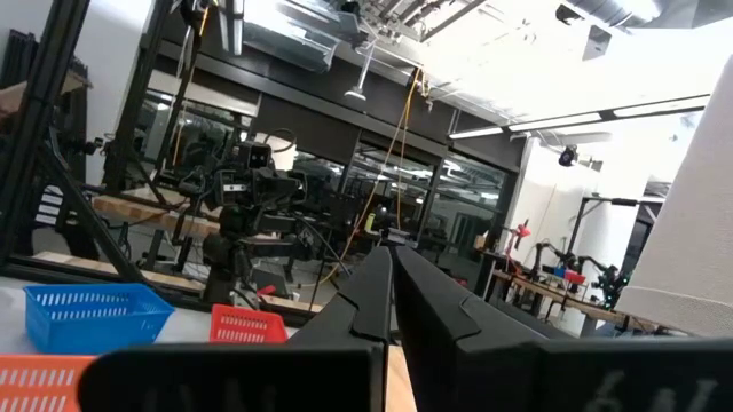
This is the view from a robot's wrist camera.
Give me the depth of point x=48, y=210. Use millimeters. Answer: 1542 mm
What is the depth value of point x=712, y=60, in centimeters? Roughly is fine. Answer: 256 cm
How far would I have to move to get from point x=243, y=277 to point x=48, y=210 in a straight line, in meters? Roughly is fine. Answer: 1.36 m
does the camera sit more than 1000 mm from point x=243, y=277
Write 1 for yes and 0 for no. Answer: 0
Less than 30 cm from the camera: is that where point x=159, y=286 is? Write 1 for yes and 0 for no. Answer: 0
